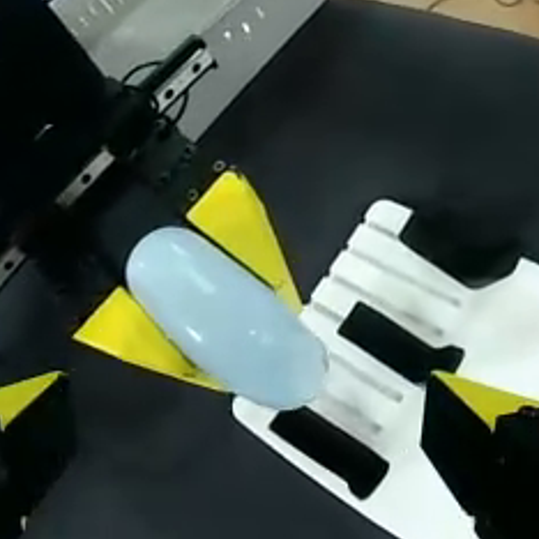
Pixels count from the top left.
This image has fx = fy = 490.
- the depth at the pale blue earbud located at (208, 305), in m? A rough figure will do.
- 0.10 meters
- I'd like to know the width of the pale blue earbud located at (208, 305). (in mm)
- 23 millimeters
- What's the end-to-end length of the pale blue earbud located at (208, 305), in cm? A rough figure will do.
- 6 centimeters
